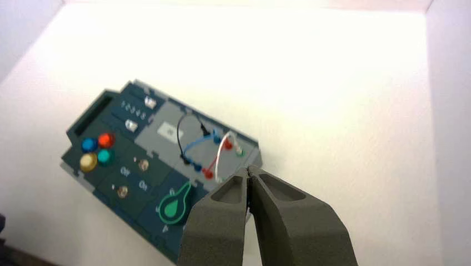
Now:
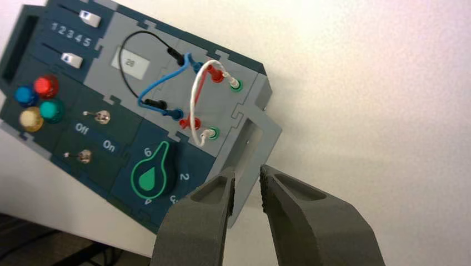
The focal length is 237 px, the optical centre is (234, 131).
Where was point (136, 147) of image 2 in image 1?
[163, 188]
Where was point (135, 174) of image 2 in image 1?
[163, 203]
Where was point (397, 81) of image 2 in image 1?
[346, 165]
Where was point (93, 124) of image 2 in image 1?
[134, 170]
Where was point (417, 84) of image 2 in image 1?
[359, 168]
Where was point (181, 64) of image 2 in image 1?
[205, 135]
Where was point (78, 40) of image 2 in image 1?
[137, 114]
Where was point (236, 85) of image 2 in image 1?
[240, 153]
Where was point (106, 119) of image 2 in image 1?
[145, 167]
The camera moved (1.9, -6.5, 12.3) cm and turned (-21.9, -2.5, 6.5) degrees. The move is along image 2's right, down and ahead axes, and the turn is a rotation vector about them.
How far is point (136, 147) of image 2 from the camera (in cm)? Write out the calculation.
In image 1: (163, 188)
Lens distortion: small
Corrected for the turn = (163, 188) rotated by (21.9, 2.5, -6.5) degrees = (177, 103)
Parallax in y = 103 - 147 = -44 px
Pixels from centre = 103 - 131 = -28 px
Depth = (focal length * move down - pixels from centre * move ahead) / parallax = (237 * (-6.5) - (-28) * 12.3) / (-44) = (-1540.5 - (-344.4)) / (-44) = -1196.1 / (-44) = 27.2 cm
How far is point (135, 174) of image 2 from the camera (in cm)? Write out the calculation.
In image 1: (163, 203)
Lens distortion: small
Corrected for the turn = (163, 203) rotated by (21.9, 2.5, -6.5) degrees = (180, 117)
Parallax in y = 117 - 174 = -57 px
Pixels from centre = 117 - 131 = -14 px
Depth = (focal length * move down - pixels from centre * move ahead) / parallax = (237 * (-6.5) - (-14) * 12.3) / (-57) = (-1540.5 - (-172.2)) / (-57) = -1368.3 / (-57) = 24.0 cm
